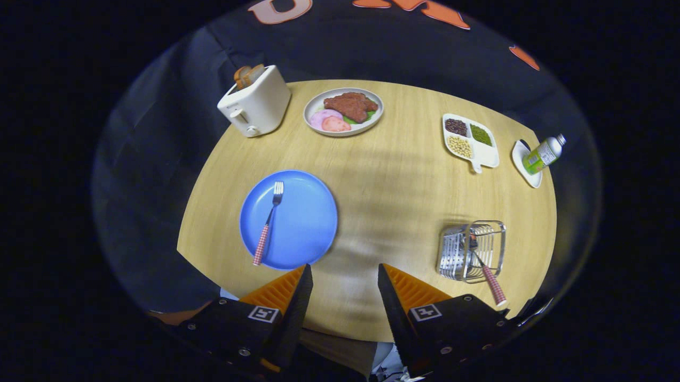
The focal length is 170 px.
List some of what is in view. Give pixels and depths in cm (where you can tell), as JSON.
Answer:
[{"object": "white toaster", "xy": [255, 103], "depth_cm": 32.9}, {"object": "wire cutlery holder", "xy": [469, 246]}, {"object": "matching red-checked handle", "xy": [493, 285]}, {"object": "blue plate", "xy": [303, 220], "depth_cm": 32.0}, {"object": "green bottle", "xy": [543, 153]}, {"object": "fork", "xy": [268, 222], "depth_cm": 30.9}]

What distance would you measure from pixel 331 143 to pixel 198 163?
3.090ft

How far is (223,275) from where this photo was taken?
30.3 cm

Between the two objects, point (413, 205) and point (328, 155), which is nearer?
point (413, 205)

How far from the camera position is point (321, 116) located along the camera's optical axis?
41.3cm

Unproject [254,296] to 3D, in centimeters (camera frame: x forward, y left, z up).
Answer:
(8.1, 5.5, -7.6)

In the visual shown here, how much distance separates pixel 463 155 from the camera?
30.8cm

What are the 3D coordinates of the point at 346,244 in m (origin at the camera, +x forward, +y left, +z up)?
(0.297, -0.011, -0.108)

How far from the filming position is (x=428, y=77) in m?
0.428

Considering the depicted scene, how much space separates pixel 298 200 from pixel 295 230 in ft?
0.220

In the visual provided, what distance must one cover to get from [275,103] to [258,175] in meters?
0.229

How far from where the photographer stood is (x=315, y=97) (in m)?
0.435

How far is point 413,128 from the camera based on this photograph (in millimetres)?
373

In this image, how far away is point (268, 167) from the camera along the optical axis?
39.6cm

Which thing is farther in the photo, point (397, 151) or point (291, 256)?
point (397, 151)

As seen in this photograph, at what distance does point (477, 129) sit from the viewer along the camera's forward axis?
1.058ft

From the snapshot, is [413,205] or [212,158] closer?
[413,205]

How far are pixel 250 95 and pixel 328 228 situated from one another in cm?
37.3
